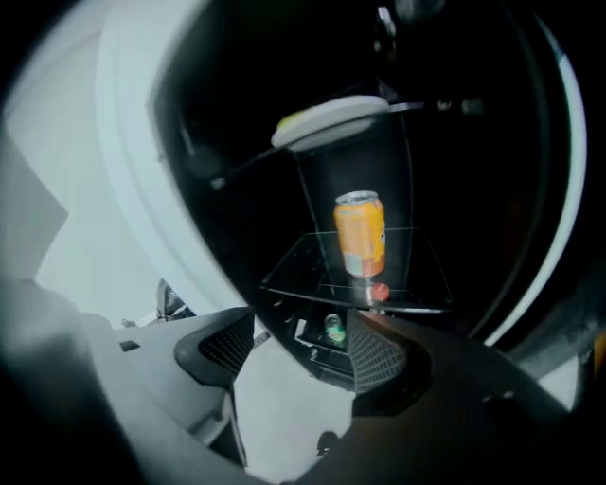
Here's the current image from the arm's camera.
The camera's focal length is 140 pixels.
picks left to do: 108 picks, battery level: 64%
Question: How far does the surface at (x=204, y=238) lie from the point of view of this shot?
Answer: 194 millimeters.

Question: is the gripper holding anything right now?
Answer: no, nothing between the jaws

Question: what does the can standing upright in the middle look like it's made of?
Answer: it looks like it's made of thin metal, probably aluminum.

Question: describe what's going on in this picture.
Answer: a wide, distorted view looks past two dark, textured gripper fingers into a dark space with clear shelves. a drink can stands near the middle, with a pale, rounded item above it and a few smaller things lower down. pale, curved surfaces frame the dark area on both sides.

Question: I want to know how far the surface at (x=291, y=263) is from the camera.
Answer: 351 millimeters.

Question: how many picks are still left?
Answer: there are 108 picks left to do.

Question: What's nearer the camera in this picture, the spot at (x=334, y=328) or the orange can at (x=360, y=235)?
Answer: The orange can.

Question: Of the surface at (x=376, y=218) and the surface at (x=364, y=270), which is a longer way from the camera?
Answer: The surface at (x=364, y=270).

